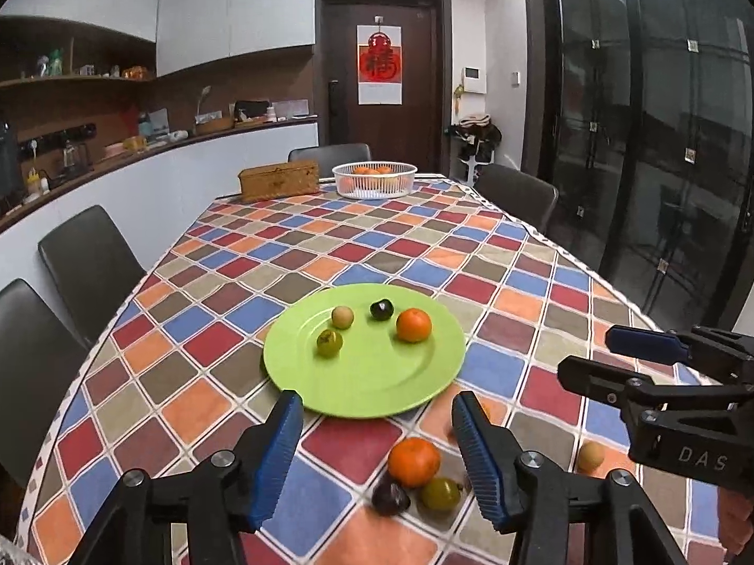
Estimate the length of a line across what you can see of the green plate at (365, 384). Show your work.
Actual span ≈ 21.7 cm
Edges: (262, 350), (465, 350)
Span in the image = 465 - 262 = 203 px
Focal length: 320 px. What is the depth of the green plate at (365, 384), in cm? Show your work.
Depth = focal length × actual span / span in the image = 320 × 21.7 / 203 = 34.2 cm
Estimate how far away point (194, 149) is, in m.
1.580
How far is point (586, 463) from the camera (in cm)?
21.4
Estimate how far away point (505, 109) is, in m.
1.760
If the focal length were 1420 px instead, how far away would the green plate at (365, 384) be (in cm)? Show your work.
Depth = focal length × actual span / span in the image = 1420 × 21.7 / 203 = 151.8 cm
